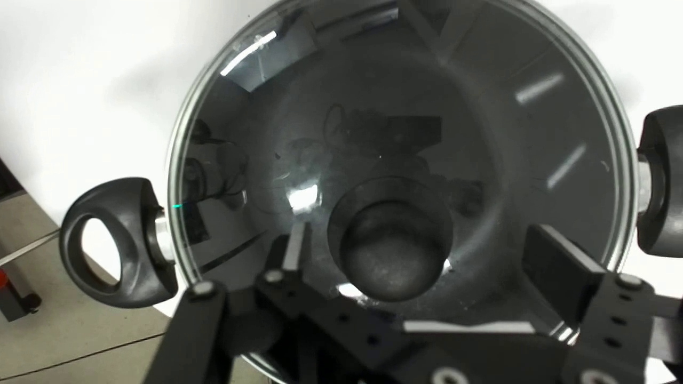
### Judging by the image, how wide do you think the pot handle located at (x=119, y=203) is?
I'd say 0.057 m.

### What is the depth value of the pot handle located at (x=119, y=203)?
I'd estimate 0.233 m.

